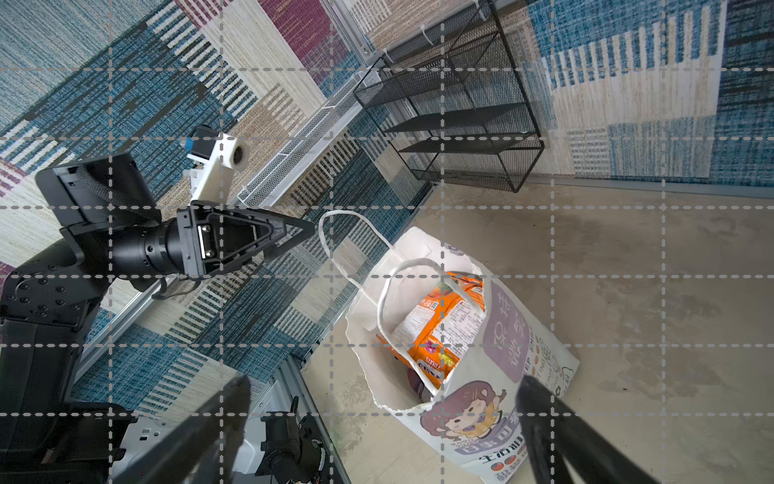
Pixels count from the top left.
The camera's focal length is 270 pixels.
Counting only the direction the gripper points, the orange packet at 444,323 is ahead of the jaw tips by 19.5 centimeters.
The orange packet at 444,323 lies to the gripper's right.
